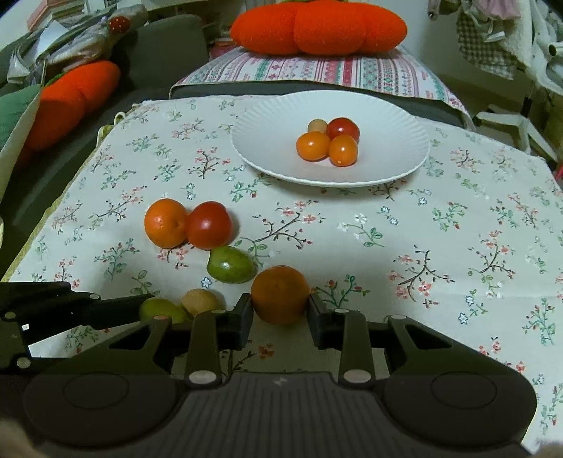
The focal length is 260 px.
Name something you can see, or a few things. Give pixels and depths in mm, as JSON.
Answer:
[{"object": "tan fruit", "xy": [202, 301], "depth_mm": 166}, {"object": "floral cloth", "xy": [387, 246], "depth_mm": 203}, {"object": "orange", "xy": [280, 294], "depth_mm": 133}]

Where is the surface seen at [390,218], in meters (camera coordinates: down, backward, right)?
(-0.019, -0.224, 0.100)

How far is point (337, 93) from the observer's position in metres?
0.315

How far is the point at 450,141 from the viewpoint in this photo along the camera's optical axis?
306 millimetres

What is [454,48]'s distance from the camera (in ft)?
3.557

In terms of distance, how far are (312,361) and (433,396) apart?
0.378 feet

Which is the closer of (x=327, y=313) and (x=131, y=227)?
(x=327, y=313)

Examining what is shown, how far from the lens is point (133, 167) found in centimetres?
31.3

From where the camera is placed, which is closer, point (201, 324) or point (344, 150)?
point (201, 324)

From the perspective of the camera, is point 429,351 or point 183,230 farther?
point 183,230

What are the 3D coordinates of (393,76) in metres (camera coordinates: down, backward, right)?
(-0.268, -0.344, 0.188)

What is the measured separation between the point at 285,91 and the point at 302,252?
31.5 centimetres

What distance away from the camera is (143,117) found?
0.375m

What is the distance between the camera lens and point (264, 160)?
0.802 feet

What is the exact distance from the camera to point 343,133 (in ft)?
0.863

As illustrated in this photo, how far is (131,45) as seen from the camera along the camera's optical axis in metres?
0.408

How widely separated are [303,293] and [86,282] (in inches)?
8.31

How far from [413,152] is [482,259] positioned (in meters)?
0.123
